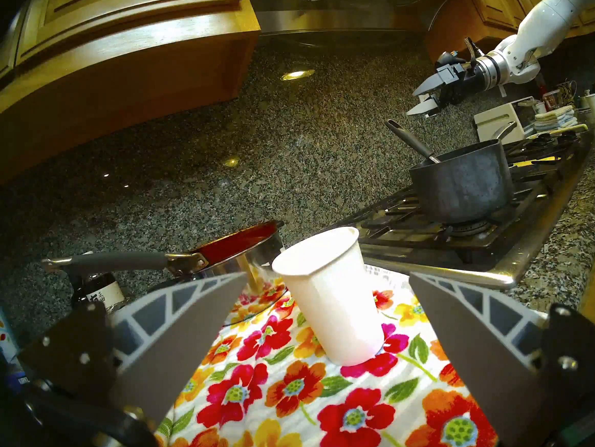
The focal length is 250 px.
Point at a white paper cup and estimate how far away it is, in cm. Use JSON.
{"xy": [330, 293], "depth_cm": 18.9}
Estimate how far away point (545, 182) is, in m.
0.37
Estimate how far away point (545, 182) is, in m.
0.37
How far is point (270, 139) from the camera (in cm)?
70.1
